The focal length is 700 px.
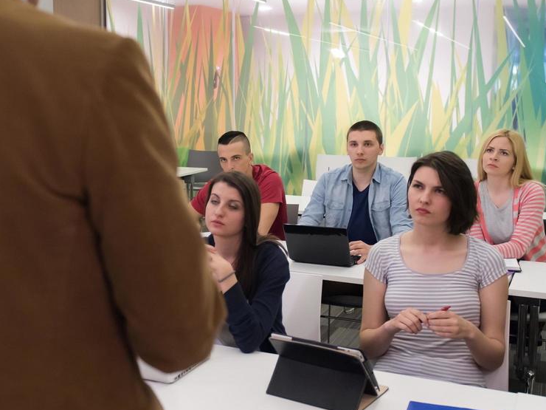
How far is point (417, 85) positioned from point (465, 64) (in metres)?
0.56

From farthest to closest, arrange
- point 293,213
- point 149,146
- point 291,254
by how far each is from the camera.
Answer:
point 293,213 > point 291,254 > point 149,146

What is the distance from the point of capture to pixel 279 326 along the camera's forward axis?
2.58 meters

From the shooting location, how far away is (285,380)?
6.40ft

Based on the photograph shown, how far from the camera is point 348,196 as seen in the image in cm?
436

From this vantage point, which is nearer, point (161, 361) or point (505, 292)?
point (161, 361)

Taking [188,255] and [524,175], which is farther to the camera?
[524,175]

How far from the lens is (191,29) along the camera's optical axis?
9.06 meters

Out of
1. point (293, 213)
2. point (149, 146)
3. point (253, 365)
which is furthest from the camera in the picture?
point (293, 213)

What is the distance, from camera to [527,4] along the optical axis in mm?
7457

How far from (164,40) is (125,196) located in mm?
8918

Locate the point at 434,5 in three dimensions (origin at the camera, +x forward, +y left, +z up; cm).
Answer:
(783, -178, 221)

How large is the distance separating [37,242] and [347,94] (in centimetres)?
784

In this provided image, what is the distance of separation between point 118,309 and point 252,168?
3921mm

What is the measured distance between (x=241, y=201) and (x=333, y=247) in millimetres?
1178

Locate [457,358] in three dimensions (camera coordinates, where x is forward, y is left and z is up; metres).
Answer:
(2.36, -0.60, -0.50)

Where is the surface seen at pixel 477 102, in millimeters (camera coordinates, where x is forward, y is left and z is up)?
(7701, -2193, 1114)

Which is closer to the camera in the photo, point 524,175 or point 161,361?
point 161,361

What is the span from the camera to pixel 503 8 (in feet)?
24.7

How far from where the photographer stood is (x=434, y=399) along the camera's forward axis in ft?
6.43

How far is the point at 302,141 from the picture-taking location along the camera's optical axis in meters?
8.63

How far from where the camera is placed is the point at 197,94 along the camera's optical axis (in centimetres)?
912

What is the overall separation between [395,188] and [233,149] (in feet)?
3.39
